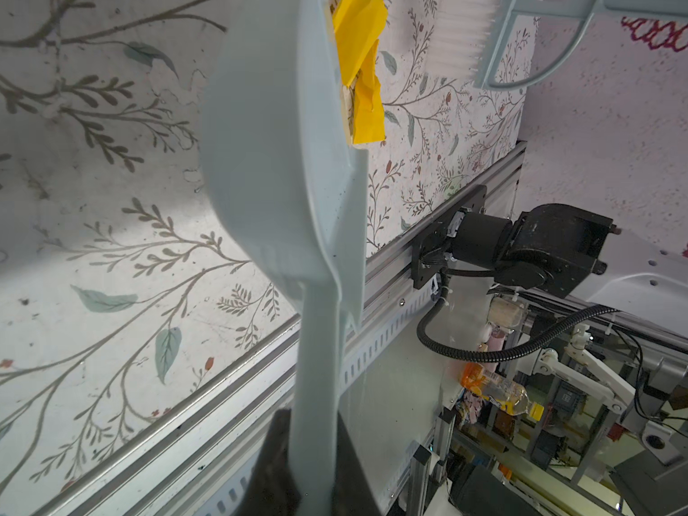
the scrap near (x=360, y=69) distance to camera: 21.1 centimeters
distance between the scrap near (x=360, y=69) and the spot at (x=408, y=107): 8.8 centimeters
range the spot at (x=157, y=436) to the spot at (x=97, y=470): 3.1 centimeters
